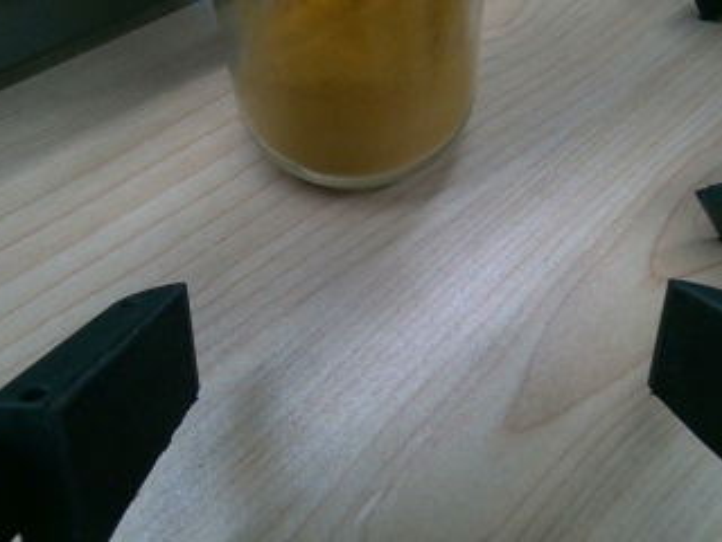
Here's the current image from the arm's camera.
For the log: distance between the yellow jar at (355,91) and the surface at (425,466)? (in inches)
approx. 5.0 in
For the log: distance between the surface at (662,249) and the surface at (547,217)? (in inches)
approx. 1.8 in
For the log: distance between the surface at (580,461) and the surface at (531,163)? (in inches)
approx. 4.8 in
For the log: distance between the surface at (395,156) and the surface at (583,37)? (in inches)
approx. 5.3 in
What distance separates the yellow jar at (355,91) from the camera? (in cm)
approx. 16.7 cm
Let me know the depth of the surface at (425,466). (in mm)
approx. 157 mm
